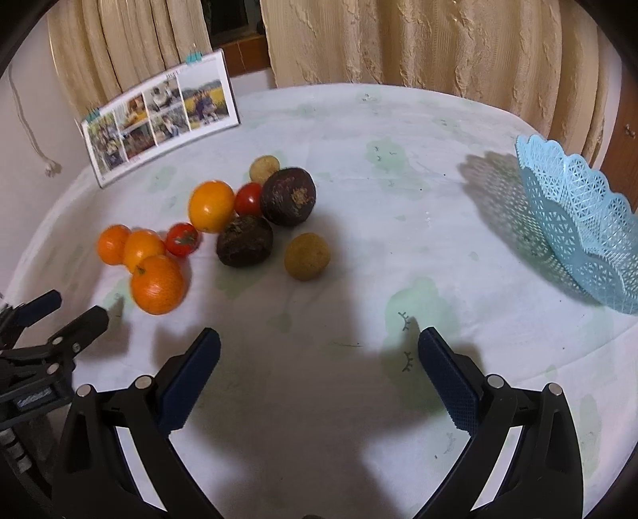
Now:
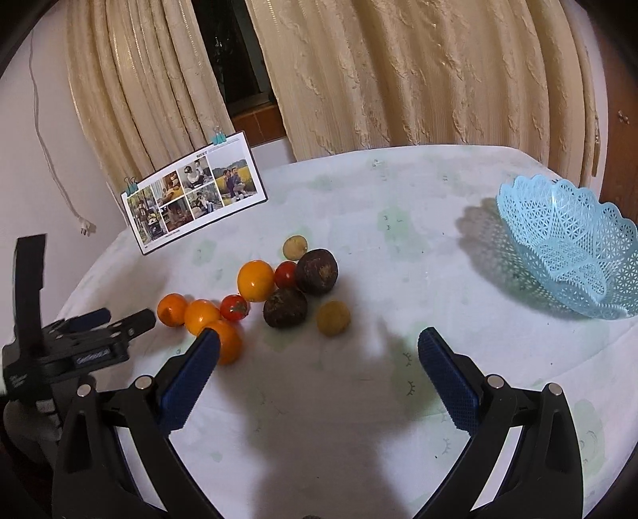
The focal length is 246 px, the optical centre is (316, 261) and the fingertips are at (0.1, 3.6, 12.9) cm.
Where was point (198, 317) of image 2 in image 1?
[137, 251]
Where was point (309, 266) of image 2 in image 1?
[279, 186]
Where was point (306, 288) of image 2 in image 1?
[273, 215]
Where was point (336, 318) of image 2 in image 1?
[310, 256]
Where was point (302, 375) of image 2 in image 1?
[260, 334]
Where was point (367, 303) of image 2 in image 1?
[352, 241]
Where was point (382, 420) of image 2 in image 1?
[371, 407]
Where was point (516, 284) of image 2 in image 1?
[528, 248]
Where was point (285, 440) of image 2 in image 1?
[238, 424]
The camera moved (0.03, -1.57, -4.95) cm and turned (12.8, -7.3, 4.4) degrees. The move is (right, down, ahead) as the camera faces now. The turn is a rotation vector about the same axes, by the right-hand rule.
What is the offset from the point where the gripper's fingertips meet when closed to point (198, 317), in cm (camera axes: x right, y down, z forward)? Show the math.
In image 1: (137, 251)
Lens distortion: too large to triangulate
Estimated depth ≈ 20.0 cm
Right of the camera ≈ -10.6 cm
Down from the camera ≈ 5.0 cm
Offset = (right, down, depth) - fingertips = (-10.6, 5.0, 20.0) - (0.1, 3.6, 12.9) = (-10.7, 1.4, 7.1) cm
If I closed now, would that point be between the fingertips? no
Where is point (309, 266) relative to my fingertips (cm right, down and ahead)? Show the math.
In image 1: (279, 186)
Lens distortion: small
Without the rotation = (279, 186) rotated by (-12.8, 7.3, -4.4) degrees = (308, 245)
Disparity in y = 245 - 266 = -21 px
Pixels from centre = 245 - 261 = -16 px
Depth = (focal length * move down - pixels from centre * move ahead) / disparity = (246 * (-1.57) - (-16) * (-4.95)) / (-21) = (-386.22 - 79.2) / (-21) = -465.42 / (-21) = 22.2 cm
Right of the camera = (x - centre x) * depth / focal length = (309 - 316) * 22.2 / 246 = -0.6 cm
Down from the camera = (y - centre y) * depth / focal length = (266 - 261) * 22.2 / 246 = 0.5 cm
Offset = (right, down, depth) - fingertips = (-0.6, 0.5, 22.2) - (0.1, 3.6, 12.9) = (-0.7, -3.1, 9.3) cm
If I closed now, would that point be between the fingertips? no
